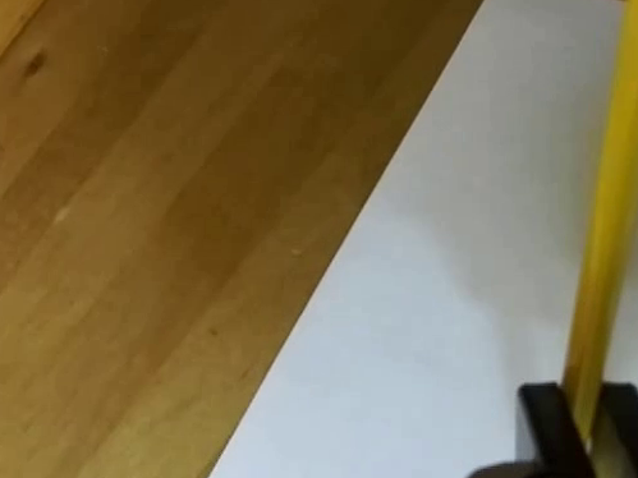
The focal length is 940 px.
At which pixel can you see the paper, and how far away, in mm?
[398, 352], 229 mm

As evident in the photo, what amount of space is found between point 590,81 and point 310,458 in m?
0.12

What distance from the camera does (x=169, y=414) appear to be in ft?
0.82

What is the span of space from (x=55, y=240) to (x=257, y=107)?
74 mm

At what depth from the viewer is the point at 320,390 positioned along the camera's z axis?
23.5 centimetres

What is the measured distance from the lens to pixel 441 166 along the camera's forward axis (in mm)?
244

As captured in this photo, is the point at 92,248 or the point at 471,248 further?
the point at 92,248

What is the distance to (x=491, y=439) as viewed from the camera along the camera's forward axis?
0.21 meters

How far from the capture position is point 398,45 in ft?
0.87

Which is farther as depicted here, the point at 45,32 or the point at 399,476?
the point at 45,32

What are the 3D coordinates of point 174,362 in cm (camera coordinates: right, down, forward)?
(-3.9, 3.4, 25.7)

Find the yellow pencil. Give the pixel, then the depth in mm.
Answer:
[636, 122], 130 mm

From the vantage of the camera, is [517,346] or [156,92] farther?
[156,92]

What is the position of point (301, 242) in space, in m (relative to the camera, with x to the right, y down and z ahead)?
(-0.004, 0.001, 0.254)

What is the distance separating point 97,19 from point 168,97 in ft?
0.15

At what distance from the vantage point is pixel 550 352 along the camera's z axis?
21.2 centimetres

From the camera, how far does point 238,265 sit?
261 millimetres

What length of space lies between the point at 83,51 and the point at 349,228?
12.2cm

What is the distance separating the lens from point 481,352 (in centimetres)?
21.9
